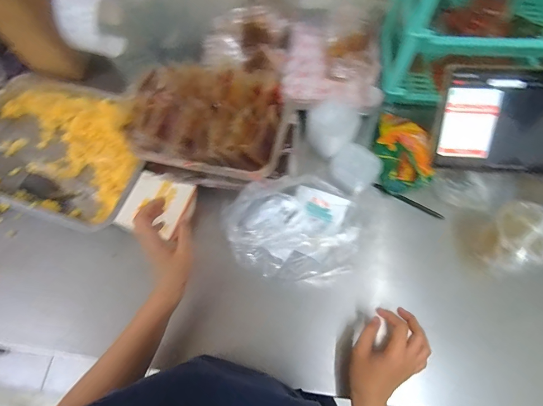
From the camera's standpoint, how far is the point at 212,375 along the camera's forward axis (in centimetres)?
31.3

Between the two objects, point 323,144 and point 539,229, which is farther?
point 323,144

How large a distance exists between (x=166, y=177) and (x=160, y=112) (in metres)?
0.12

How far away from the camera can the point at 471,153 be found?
571 millimetres

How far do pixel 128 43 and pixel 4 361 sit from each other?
1.55 m

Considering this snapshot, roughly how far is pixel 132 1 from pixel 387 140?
1.727 ft

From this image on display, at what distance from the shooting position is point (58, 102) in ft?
2.38

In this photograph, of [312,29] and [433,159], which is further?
[312,29]

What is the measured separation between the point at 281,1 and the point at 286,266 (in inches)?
23.24

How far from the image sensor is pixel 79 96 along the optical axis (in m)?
0.72

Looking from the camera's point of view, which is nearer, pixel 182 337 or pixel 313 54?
pixel 182 337

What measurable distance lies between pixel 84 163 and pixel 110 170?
73 mm

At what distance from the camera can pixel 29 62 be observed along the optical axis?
2.665ft

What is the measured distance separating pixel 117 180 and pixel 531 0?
893 mm

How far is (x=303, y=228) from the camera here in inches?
21.12

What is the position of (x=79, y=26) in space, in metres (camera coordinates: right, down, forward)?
(-0.330, -0.303, 0.567)

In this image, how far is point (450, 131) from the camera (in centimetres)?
55.7

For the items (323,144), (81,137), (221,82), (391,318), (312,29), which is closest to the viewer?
(391,318)

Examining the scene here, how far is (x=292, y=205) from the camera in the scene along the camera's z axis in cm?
58.3

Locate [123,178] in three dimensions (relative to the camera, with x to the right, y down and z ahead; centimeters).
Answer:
(-28.8, -4.8, 64.2)

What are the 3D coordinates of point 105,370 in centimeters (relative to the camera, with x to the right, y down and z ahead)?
(-21.4, 21.6, 42.7)

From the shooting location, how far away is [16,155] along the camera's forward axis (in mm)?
709

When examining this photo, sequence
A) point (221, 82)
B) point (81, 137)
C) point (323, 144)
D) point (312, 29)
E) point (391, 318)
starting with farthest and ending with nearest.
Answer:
point (312, 29), point (81, 137), point (323, 144), point (221, 82), point (391, 318)
